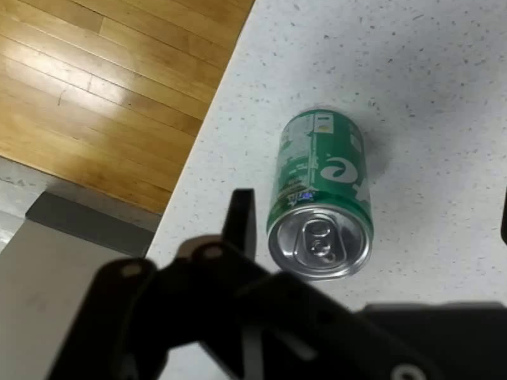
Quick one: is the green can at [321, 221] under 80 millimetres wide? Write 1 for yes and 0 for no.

1

